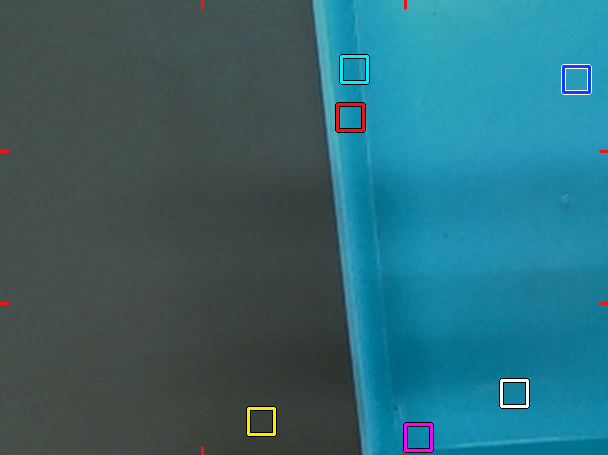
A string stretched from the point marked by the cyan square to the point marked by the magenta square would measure 22.4 cm.
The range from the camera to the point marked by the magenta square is 47.0 cm.
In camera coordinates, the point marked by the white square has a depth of 45.6 cm.
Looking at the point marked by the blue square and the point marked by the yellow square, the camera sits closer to the point marked by the blue square.
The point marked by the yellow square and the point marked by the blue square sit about 27.4 cm from each other.
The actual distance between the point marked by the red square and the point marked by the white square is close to 19.7 cm.
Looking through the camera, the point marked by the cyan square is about 41.1 cm away.
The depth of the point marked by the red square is 39.5 cm.
